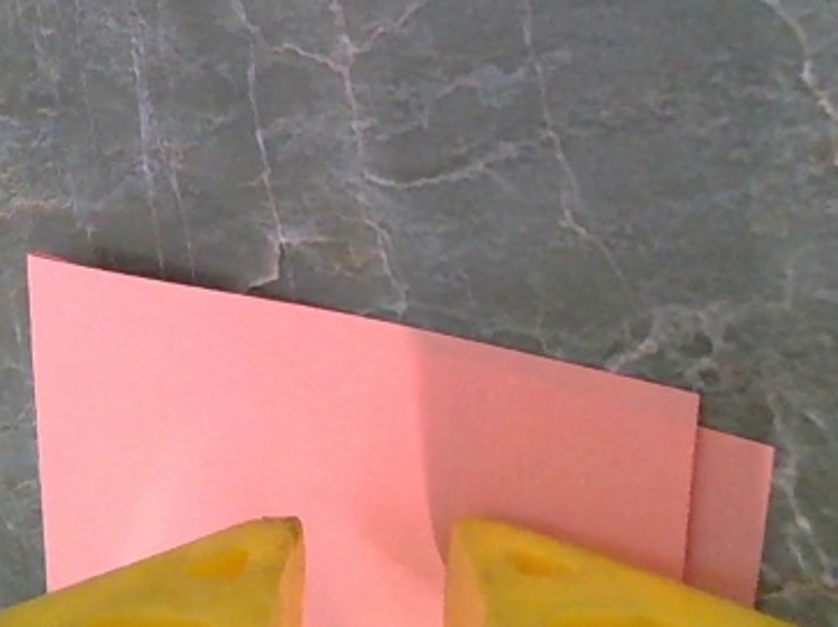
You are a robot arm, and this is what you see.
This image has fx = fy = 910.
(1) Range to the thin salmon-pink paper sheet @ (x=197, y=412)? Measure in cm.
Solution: 11.7 cm.
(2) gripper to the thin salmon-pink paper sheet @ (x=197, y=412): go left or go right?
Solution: Left.
